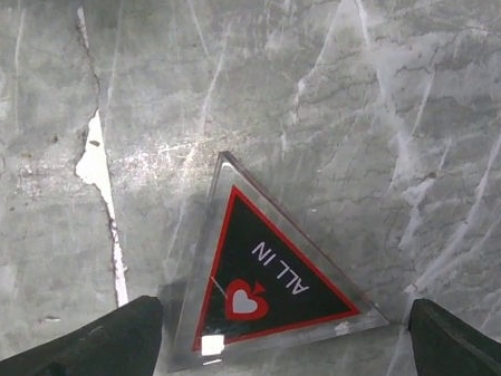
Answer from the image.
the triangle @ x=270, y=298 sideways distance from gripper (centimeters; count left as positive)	0.4
